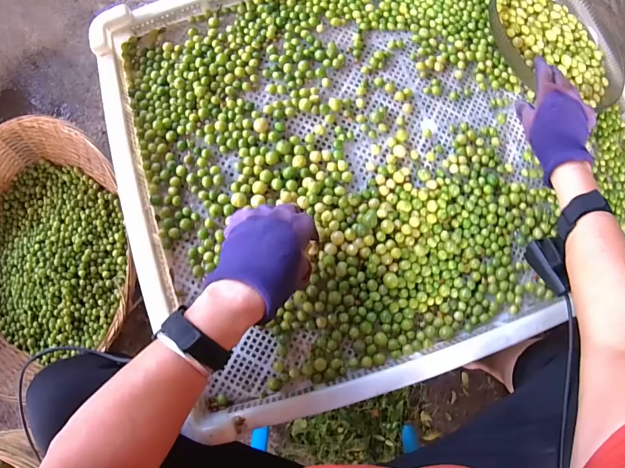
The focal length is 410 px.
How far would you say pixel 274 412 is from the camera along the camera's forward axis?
1.404 feet

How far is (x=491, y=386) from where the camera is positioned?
2.595ft

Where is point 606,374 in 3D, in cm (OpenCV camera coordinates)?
(24.7, 10.7, 26.4)

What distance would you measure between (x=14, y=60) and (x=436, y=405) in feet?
4.535

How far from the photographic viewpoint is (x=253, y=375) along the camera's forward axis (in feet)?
1.522

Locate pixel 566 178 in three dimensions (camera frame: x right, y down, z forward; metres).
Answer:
(0.272, -0.065, 0.381)

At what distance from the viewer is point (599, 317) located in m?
0.300

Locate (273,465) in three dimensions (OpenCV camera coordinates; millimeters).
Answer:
(-56, 368, 584)

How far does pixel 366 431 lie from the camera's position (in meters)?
0.741

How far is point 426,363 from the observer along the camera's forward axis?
44.6cm

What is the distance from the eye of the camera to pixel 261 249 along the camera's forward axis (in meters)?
0.369

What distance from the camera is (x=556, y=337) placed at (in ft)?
1.562

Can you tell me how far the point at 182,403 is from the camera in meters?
0.318
